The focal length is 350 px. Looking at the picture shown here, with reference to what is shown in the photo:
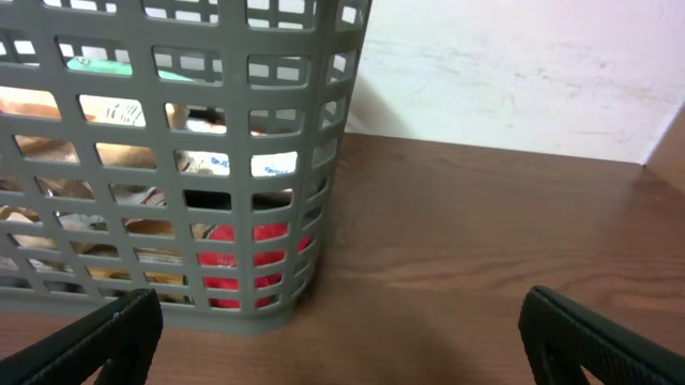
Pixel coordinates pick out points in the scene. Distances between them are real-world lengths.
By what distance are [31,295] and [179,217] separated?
165mm

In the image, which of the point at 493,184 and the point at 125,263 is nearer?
the point at 125,263

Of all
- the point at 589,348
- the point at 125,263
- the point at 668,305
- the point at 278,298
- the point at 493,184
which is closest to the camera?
the point at 589,348

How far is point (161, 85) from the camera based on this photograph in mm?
139

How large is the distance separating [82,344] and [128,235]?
0.145 m

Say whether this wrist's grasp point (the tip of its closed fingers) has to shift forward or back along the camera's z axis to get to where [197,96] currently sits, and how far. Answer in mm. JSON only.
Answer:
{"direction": "forward", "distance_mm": 47}

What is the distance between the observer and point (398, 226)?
16.07 inches

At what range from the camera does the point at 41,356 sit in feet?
0.196

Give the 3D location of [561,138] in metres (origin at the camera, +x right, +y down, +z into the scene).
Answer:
(0.396, -0.094, 0.615)

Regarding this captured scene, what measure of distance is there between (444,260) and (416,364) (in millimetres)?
130

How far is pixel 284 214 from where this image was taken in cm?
19.0

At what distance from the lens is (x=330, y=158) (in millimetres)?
194

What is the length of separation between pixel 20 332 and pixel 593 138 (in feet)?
2.621

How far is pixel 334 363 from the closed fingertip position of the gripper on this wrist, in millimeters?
188

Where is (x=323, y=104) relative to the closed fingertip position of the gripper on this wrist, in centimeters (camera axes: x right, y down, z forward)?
(-0.7, -7.5, 6.5)

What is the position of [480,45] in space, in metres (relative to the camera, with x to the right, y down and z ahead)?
(0.218, -0.227, 0.537)

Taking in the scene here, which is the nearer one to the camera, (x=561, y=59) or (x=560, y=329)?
(x=560, y=329)

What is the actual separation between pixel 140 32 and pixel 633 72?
2.284 ft

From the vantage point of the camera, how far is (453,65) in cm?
55.7

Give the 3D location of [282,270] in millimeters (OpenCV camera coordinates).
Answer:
(-37, 51, 222)

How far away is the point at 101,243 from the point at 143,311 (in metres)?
0.148

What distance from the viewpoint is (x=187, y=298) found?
9.92 inches

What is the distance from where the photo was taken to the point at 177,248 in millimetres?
197

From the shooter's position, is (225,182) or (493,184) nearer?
(225,182)

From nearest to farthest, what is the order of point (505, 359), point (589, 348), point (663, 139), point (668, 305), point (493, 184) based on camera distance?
point (589, 348), point (505, 359), point (668, 305), point (493, 184), point (663, 139)

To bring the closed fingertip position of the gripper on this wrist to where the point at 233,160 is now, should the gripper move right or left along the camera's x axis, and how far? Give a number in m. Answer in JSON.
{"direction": "left", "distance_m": 0.049}

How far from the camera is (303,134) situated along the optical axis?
0.163 m
